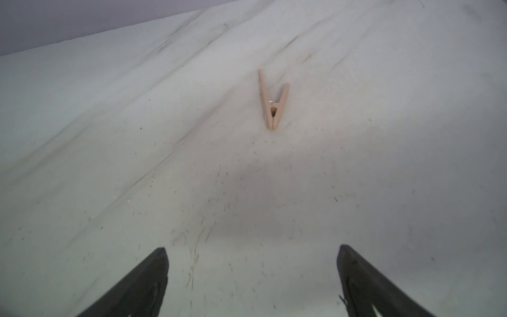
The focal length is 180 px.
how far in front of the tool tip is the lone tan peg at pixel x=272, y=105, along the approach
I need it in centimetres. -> roughly 14.4 centimetres
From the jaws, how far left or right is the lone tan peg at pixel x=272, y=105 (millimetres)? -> 24 millimetres right
